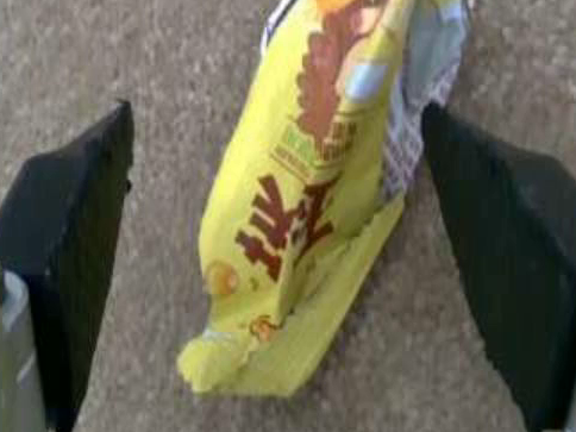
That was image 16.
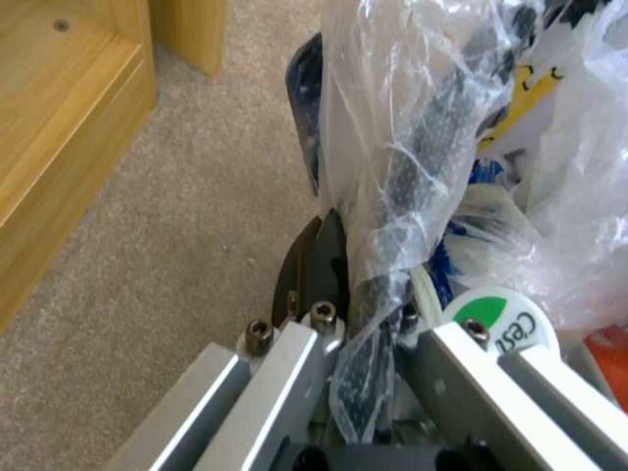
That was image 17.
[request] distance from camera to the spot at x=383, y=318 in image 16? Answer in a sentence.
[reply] The range from the camera to the spot at x=383, y=318 in image 16 is 0.153 m.
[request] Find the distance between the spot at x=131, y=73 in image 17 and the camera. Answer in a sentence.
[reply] Relative to the camera, the spot at x=131, y=73 in image 17 sits at a depth of 0.349 m.
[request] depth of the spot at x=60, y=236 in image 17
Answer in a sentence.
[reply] From where the picture was taken, the spot at x=60, y=236 in image 17 is about 0.332 m away.
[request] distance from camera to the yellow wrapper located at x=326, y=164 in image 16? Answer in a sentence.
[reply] Relative to the camera, the yellow wrapper located at x=326, y=164 in image 16 sits at a depth of 0.128 m.
